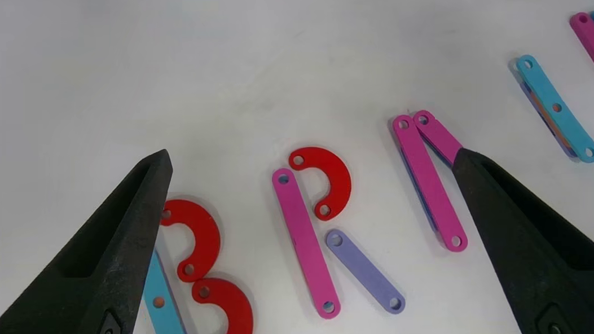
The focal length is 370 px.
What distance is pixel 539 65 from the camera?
1.194ft

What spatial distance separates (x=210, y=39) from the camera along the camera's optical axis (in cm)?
36.0

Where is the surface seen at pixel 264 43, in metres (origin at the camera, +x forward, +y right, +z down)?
(0.362, -0.032, -0.122)

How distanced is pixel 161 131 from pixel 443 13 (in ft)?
1.016

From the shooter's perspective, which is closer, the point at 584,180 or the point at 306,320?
the point at 306,320

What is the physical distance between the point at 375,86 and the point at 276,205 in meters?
0.151

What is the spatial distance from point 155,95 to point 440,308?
1.048 ft

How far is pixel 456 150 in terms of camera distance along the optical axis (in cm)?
33.4

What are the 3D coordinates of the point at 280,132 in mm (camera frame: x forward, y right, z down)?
(339, -15, -32)

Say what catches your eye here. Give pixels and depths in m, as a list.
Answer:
- red curve (332, 172): 0.327 m

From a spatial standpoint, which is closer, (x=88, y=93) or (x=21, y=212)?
(x=21, y=212)

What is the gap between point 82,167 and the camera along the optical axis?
1.044 feet

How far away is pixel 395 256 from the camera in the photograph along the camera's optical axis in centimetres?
31.8

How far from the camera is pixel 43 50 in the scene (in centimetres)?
34.7

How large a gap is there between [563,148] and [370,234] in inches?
8.20

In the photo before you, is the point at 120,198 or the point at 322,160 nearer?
the point at 120,198

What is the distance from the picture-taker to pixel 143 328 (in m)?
0.288

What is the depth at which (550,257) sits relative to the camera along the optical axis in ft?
0.264
